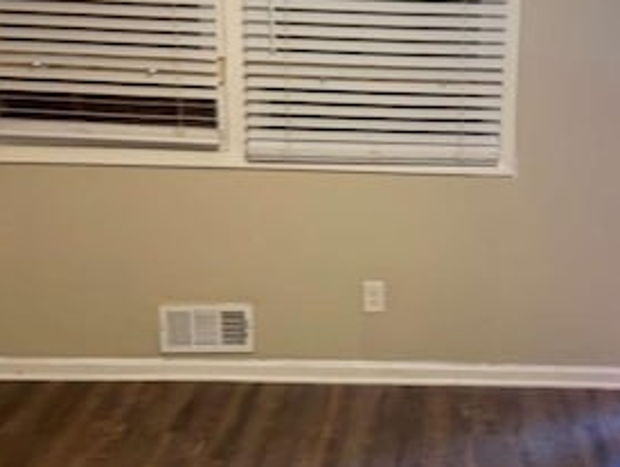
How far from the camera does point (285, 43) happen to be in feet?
11.1

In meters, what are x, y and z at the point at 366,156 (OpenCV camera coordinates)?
(0.22, -0.29, 3.44)

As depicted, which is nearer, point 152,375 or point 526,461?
point 526,461

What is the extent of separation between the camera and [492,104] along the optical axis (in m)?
3.34

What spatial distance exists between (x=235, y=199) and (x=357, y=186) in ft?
1.53

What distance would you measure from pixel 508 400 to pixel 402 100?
123 cm

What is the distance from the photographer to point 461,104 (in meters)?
3.35

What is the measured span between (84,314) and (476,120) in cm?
171

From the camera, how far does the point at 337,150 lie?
11.3 feet

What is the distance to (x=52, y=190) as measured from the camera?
362 cm

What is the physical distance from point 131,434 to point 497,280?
4.79 ft

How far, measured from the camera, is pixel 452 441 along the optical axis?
318 centimetres

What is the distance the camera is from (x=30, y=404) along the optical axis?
11.7ft

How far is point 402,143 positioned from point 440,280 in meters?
0.56

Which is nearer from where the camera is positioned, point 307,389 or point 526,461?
point 526,461

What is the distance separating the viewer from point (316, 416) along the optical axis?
11.2ft

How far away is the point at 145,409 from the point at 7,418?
0.48 meters

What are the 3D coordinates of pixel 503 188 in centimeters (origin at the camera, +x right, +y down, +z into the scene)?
(74, -17, 341)

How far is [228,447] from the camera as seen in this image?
10.5 ft

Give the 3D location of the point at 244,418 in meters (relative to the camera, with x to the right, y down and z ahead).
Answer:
(-0.23, 0.68, 3.41)
